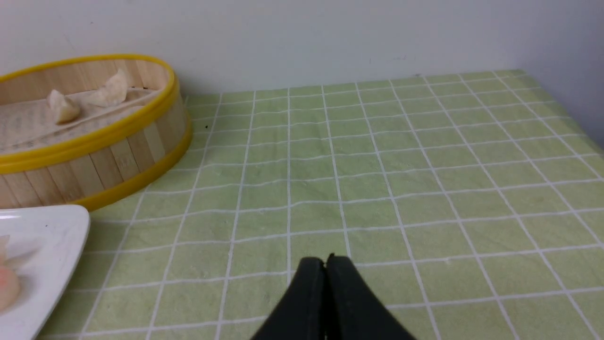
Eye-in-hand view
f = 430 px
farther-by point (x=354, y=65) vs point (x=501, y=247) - 27.0cm.
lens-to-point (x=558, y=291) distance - 29.5cm.
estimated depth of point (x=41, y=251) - 35.9cm.
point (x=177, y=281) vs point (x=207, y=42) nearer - Point (x=177, y=281).
